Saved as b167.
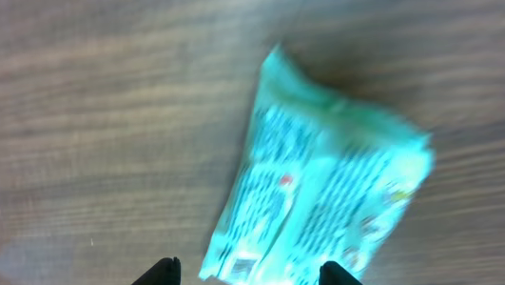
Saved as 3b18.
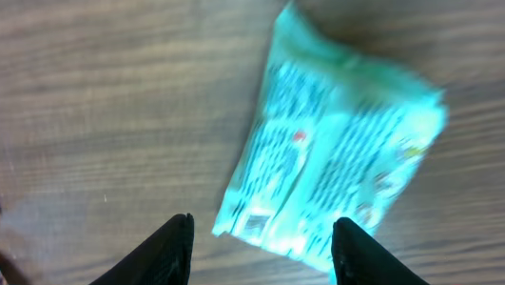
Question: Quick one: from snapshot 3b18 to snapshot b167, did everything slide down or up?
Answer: down

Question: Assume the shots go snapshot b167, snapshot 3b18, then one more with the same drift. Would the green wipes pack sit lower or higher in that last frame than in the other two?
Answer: higher

